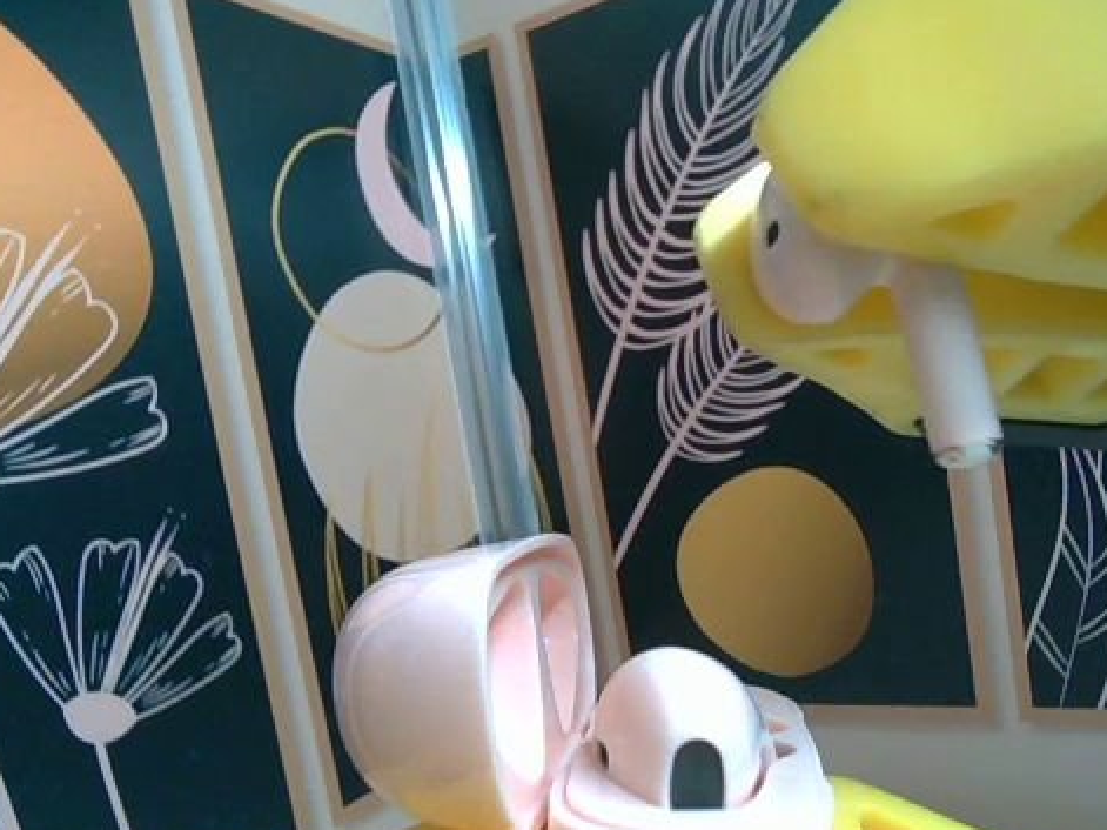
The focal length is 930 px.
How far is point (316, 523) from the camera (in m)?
0.710
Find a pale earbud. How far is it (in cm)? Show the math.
Location: (680, 732)
Opposite edges: (593, 728), (765, 728)
Span in the image = 765 - 593 = 172 px
True span ≈ 1.2 cm
Distance = focal length · true span / span in the image = 930 · 1.2 / 172 = 6.5 cm
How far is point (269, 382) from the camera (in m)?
0.683
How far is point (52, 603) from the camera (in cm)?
53.7
